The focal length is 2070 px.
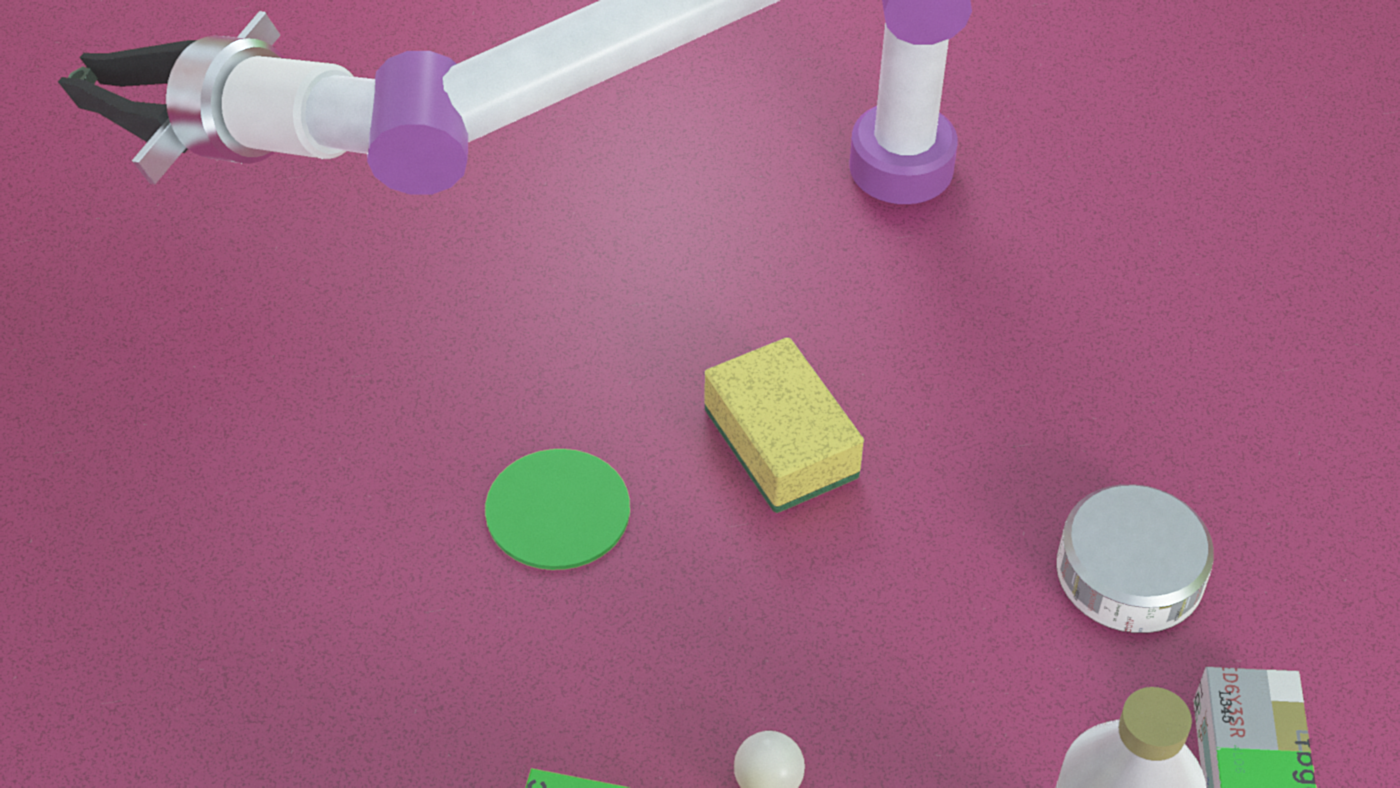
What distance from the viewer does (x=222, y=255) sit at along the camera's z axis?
1.356 meters

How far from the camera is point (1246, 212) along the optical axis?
1.388 m

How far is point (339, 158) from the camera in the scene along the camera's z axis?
1.414m

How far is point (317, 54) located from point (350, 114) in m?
0.358

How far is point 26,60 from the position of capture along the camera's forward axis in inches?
58.02

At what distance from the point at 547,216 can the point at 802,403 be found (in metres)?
0.252

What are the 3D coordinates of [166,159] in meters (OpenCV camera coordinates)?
(-0.315, -0.139, 1.224)

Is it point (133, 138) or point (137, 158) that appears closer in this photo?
point (137, 158)

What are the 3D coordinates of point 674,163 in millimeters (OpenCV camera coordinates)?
(-17, -157, 1413)

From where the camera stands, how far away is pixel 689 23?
1.161 meters

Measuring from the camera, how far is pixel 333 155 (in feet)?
3.898

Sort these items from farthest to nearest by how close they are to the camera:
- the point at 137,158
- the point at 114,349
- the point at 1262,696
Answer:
1. the point at 114,349
2. the point at 137,158
3. the point at 1262,696

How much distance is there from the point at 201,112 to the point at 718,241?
351mm

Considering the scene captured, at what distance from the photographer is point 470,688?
3.779ft

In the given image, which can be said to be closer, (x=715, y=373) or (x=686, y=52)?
(x=715, y=373)

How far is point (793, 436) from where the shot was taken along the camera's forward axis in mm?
1217

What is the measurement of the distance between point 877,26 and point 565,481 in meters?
0.465
